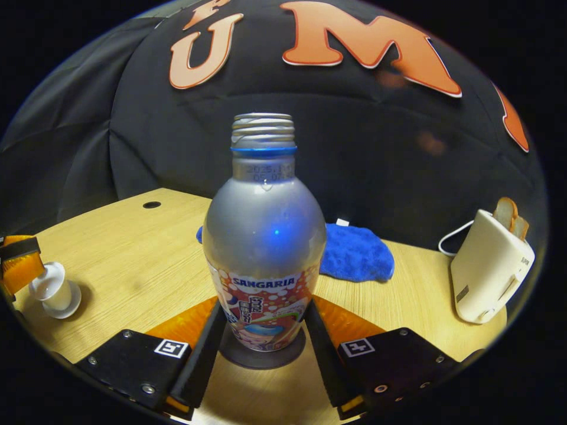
> Need the camera-distance difference: point <179, 189> minus point <215, 156>.
98 millimeters
> Guess how far point <271, 311> is from the lens.
79 millimeters
> I'm trying to figure out if point <136, 225> or point <137, 133> is closer to the camera. Which?
point <136, 225>
> Checking: how far is point <139, 130> from my camera right now?
406 millimeters
> Estimate the distance from the camera to point <383, 260>.
218 millimeters
